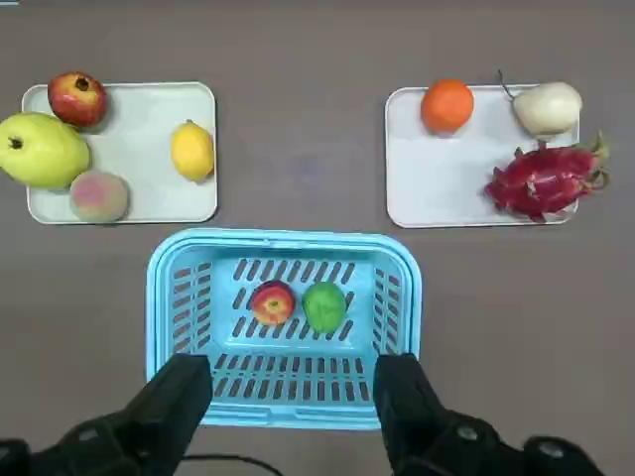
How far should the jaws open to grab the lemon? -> 6.2 centimeters
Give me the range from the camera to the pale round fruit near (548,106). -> Approximately 54.6 centimeters.
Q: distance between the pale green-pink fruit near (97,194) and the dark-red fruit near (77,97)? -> Around 14.0 centimeters.
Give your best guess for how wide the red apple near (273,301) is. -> 6.5 centimeters, roughly.
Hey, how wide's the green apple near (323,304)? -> I'd estimate 6.5 centimeters.
